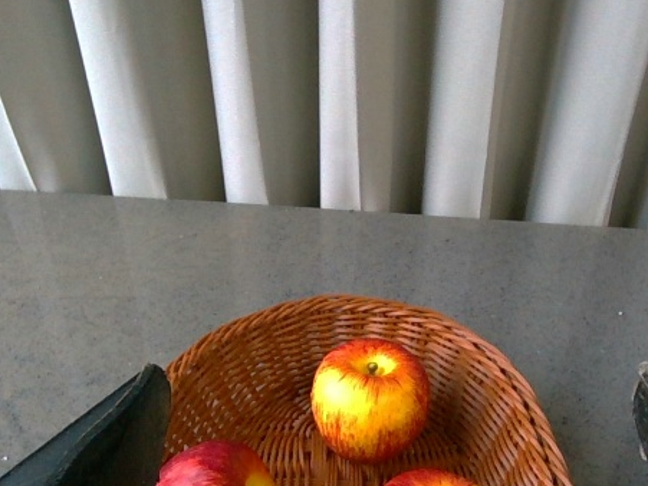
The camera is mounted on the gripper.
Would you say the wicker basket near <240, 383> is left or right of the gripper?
left
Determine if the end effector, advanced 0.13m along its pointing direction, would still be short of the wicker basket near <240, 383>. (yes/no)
yes
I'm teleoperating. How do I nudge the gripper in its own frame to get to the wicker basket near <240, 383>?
0.080m to the left, 0.200m down and 0.228m forward
